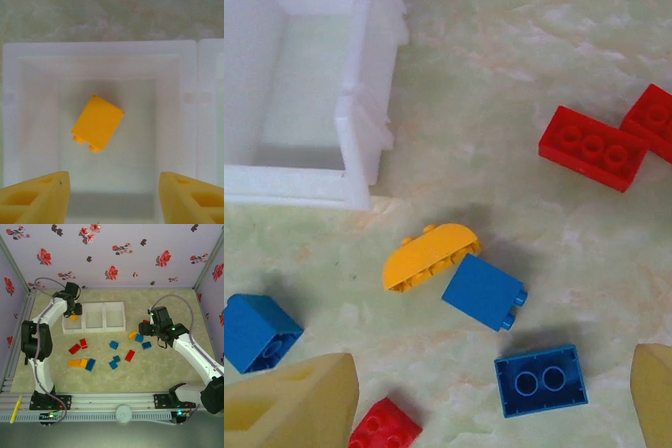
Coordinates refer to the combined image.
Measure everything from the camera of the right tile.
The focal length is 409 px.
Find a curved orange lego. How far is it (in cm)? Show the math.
Pixel: (428, 254)
Opposite edges: (383, 278), (470, 229)
Apparent size = √((470 - 383)² + (278 - 229)²) = 100 px
Physical size ≈ 6.0 cm
Distance from the camera = focal length × physical size / apparent size = 409 × 6.0 / 100 = 24.5 cm
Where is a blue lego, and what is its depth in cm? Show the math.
Pixel: (540, 380)
Opposite edges: (499, 388), (582, 373)
Apparent size = √((582 - 499)² + (388 - 373)²) = 84 px
Physical size ≈ 4.9 cm
Distance from the camera = focal length × physical size / apparent size = 409 × 4.9 / 84 = 23.9 cm
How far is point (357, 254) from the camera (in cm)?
28.6
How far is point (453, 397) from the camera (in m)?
0.255
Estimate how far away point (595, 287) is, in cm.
26.3
